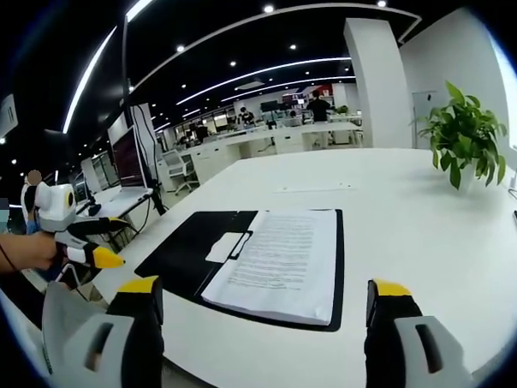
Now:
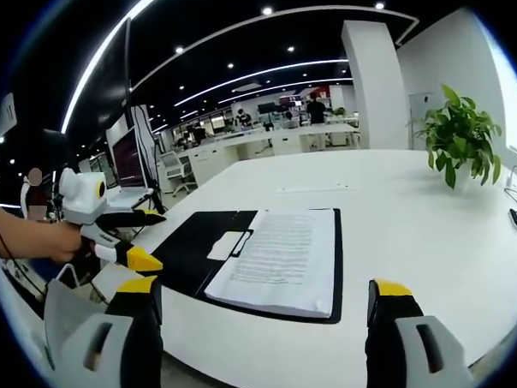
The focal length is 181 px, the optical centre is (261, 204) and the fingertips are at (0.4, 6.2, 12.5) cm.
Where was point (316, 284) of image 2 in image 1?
[315, 290]
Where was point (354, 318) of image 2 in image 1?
[354, 325]
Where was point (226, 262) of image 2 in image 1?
[224, 265]
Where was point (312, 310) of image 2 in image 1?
[311, 317]
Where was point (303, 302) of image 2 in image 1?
[302, 309]
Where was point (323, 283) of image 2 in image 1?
[322, 288]
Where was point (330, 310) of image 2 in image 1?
[330, 317]
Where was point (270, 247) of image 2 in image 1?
[269, 249]
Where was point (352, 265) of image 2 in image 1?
[353, 267]
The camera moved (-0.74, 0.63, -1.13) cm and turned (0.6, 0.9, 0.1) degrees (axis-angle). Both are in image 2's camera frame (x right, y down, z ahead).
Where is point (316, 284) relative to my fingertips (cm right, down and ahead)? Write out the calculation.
Same point in image 1: (315, 290)
Lens distortion: too large to triangulate
Depth ≈ 25.4 cm
Right of the camera ≈ 8.6 cm
Down from the camera ≈ 12.6 cm
From the fingertips = (right, down, depth) − fingertips = (8.6, 12.6, 25.4) − (0.4, 6.2, 12.5) = (8.2, 6.4, 12.9) cm
Between the fingers? no
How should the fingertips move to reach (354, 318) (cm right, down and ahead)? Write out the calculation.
Same point in image 1: (354, 325)
Lens distortion: too large to triangulate
Depth ≈ 19.2 cm
Right of the camera ≈ 13.2 cm
Down from the camera ≈ 16.0 cm
From the fingertips = (right, down, depth) − fingertips = (13.2, 16.0, 19.2) − (0.4, 6.2, 12.5) = (12.8, 9.8, 6.7) cm
Between the fingers? no
